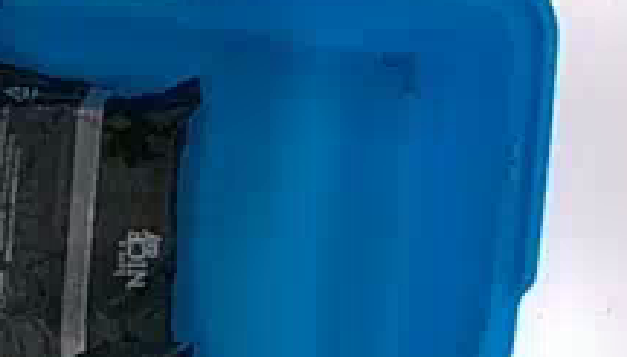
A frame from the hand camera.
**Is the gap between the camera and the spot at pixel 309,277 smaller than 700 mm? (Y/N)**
Y.

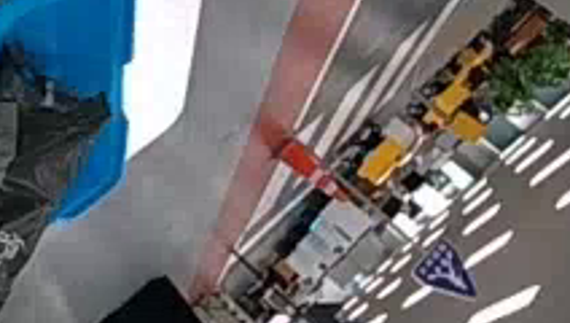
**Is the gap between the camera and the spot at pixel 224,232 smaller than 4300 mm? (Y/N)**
N.

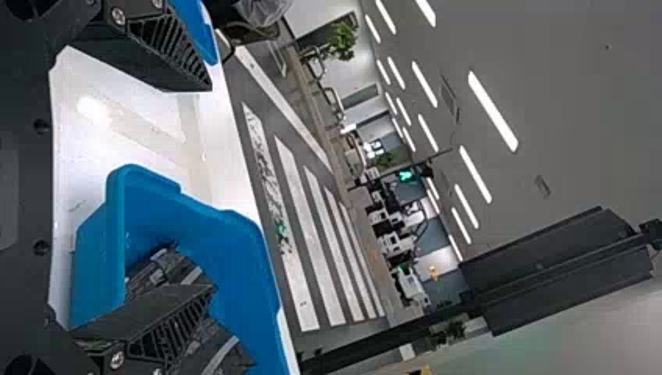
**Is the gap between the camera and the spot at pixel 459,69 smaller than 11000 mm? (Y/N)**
Y.

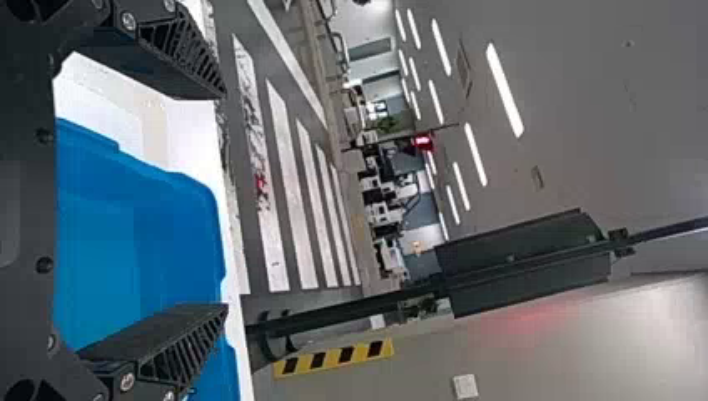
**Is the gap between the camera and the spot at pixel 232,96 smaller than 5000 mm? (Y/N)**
Y.

